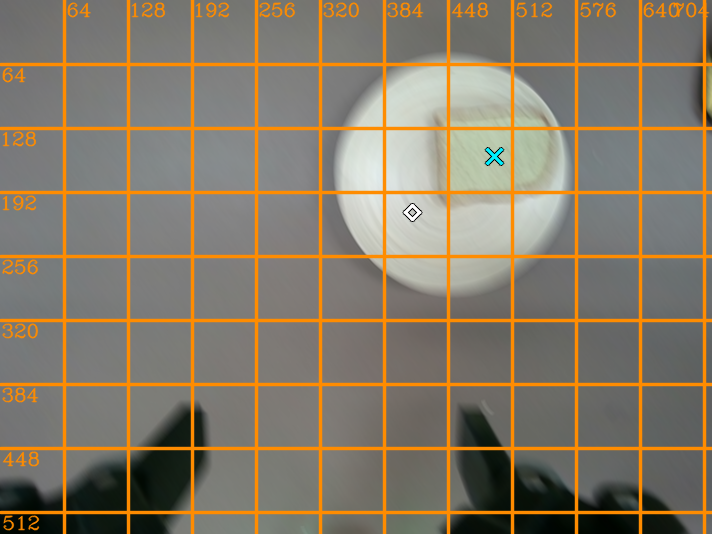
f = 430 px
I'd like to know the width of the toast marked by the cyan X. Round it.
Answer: 14 cm
